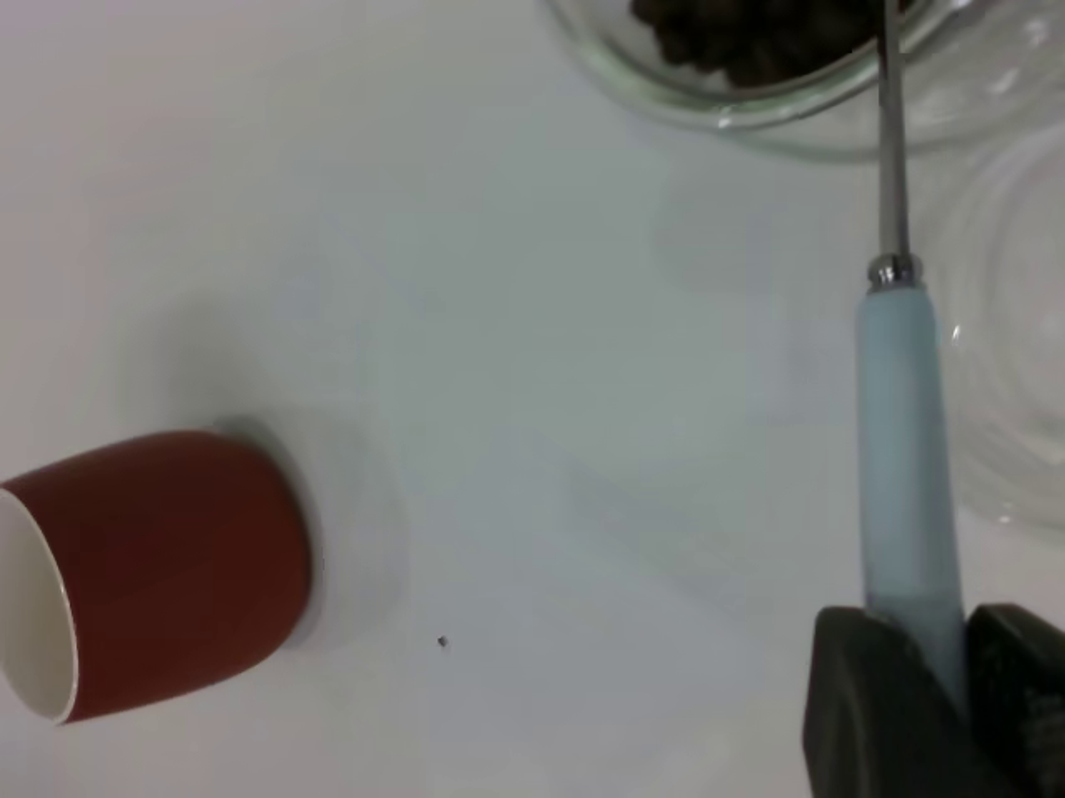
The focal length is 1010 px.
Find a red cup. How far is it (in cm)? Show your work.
Position in the image: (157, 556)
Edge pixels: (113, 445), (179, 694)
Size in pixels = sqrt((179 - 113)^2 + (694 - 445)^2) = 258 px
Physical size ≈ 8.7 cm
Distance = focal length * physical size / size in pixels = 1010 * 8.7 / 258 = 34.1 cm
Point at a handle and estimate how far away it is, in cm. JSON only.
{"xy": [919, 566], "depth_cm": 11.6}
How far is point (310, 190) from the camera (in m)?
0.333
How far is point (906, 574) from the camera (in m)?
0.116
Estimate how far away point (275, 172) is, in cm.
34.3
